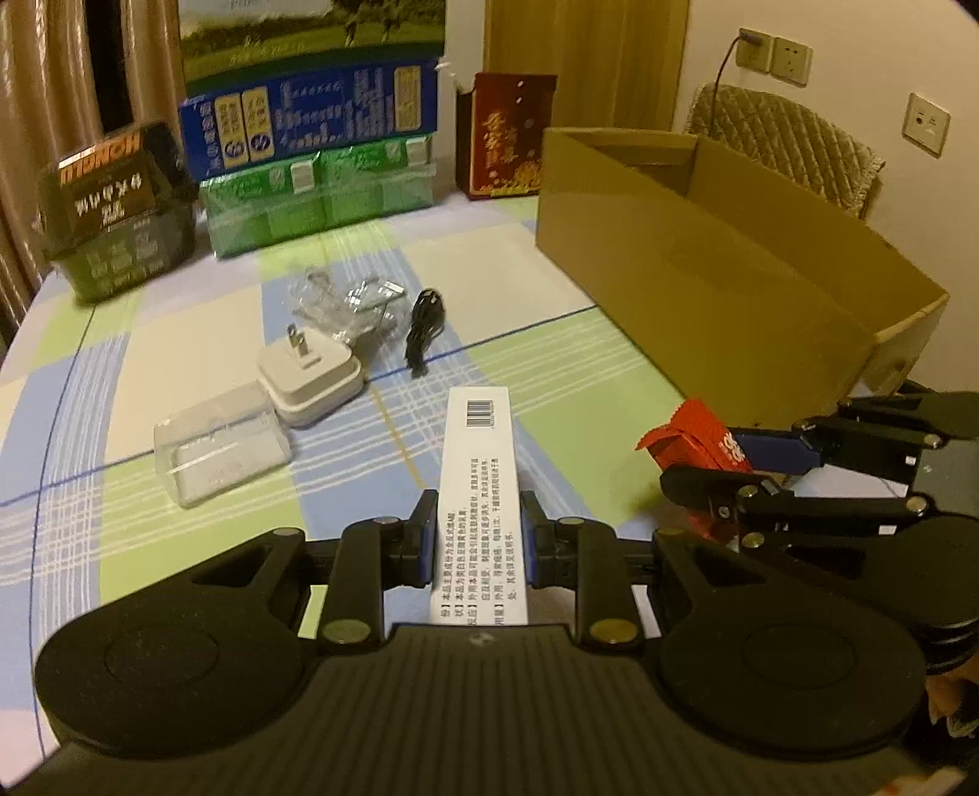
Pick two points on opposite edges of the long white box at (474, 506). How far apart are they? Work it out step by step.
Actual size ≈ 2.5 cm
Opposite edges: (438, 506), (520, 506)
Size in pixels = 520 - 438 = 82 px
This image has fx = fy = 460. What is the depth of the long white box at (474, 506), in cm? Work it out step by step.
Distance from the camera = focal length × actual size / size in pixels = 460 × 2.5 / 82 = 14.0 cm
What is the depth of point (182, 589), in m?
0.06
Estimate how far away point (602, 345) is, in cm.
34.4
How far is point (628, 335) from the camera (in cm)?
34.8
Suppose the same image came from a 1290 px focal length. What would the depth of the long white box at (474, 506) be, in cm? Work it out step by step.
Distance from the camera = focal length × actual size / size in pixels = 1290 × 2.5 / 82 = 39.3 cm
